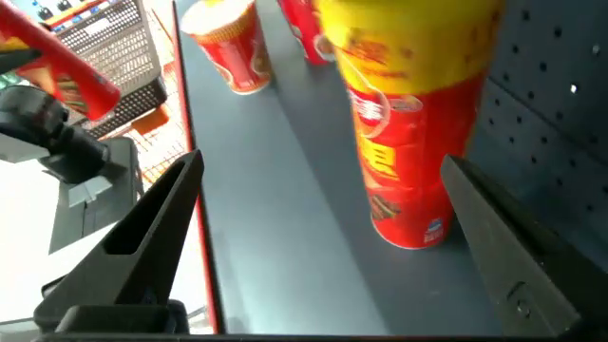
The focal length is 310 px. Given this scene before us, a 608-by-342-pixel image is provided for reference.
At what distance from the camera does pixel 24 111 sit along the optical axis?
42.8 cm

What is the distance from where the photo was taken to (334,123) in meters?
0.361

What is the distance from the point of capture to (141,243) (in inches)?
3.12

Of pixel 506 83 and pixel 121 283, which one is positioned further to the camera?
pixel 506 83

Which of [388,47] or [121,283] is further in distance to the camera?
[388,47]

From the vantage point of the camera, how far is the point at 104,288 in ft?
0.223

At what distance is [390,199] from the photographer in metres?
0.194

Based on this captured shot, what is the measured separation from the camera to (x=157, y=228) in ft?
0.278

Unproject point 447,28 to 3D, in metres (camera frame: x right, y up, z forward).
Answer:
(0.046, 0.046, 0.099)

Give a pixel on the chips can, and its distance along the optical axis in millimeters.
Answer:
(412, 142), 145 millimeters

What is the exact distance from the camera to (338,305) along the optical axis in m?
0.254

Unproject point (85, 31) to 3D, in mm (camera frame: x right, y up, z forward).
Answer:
(-680, 435, 970)

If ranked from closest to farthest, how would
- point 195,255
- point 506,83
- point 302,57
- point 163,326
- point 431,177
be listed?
point 163,326
point 431,177
point 506,83
point 195,255
point 302,57

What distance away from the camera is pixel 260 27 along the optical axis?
1.268 ft

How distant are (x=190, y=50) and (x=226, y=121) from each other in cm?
22.1

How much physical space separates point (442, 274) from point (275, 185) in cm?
17.5

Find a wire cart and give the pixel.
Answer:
(104, 47)

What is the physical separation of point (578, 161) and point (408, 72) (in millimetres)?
169

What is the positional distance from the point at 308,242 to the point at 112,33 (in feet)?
3.494
